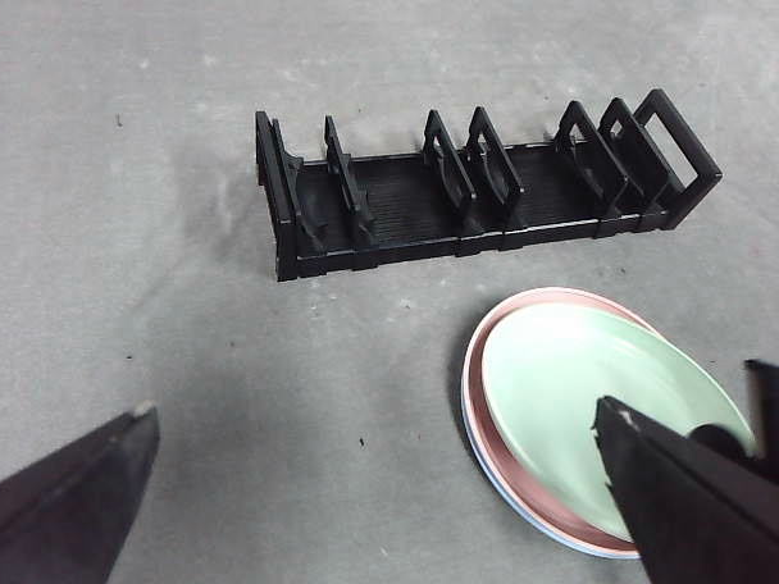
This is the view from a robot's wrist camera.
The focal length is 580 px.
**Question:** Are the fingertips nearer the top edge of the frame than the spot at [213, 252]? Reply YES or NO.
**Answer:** NO.

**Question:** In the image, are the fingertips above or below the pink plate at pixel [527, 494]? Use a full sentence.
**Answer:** The fingertips appear above the pink plate at pixel [527, 494] in the image.

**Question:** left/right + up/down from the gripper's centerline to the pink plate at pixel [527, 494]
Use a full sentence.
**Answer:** Depth aside, aligning with the pink plate at pixel [527, 494] needs a move of 10.0 centimetres right and 20.8 centimetres down.

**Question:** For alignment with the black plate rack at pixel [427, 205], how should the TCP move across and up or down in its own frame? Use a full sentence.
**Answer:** The sideways and vertical offset from the gripper's axis to the black plate rack at pixel [427, 205] is 4.4 centimetres right and 5.7 centimetres down.

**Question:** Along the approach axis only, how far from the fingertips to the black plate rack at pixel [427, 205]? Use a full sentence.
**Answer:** Depth-wise, along the approach, the black plate rack lies in front of the fingers by 43.1 centimetres.

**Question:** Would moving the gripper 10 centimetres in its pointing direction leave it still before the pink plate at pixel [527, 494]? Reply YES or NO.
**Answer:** YES

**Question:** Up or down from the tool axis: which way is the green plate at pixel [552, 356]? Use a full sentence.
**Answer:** In gripper coordinates, pointing straight at the green plate at pixel [552, 356] requires the gripper to move down.

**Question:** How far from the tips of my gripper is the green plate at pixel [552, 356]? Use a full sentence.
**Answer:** Right now, the green plate at pixel [552, 356] is 36.0 centimetres from the gripper tips.

